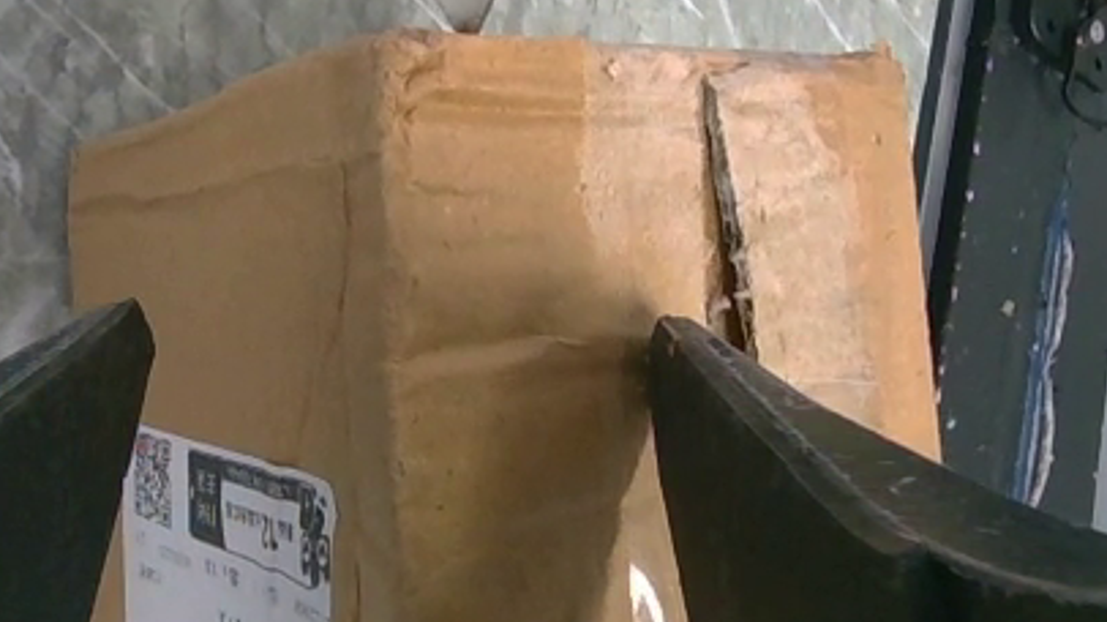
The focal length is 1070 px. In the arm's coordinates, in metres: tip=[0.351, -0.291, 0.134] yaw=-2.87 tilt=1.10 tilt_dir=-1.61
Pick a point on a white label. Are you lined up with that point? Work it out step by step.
White label: pixel (230, 530)
Going straight down, the gripper lands at: (393, 338)
Offset right in the image ≈ -0.016 m
Offset up in the image ≈ -0.028 m
Image right, in the arm's axes = (cos(yaw), sin(yaw)) = (cos(-2.87), sin(-2.87)) = (-0.963, -0.268)
Image up, in the arm's axes = (-sin(yaw), cos(yaw)) = (0.268, -0.963)
Move = offset right · image right + offset up · image up = -0.016 · (-0.963, -0.268) + (-0.028) · (0.268, -0.963) = (0.008, 0.031) m
New position = tip + move = (0.351, -0.291) + (0.008, 0.031) = (0.359, -0.260) m
Length of the move = √(0.008² + 0.031²) = 0.032 m
Lined up (within 0.02 m)? 0.032 ≥ 0.02, so no
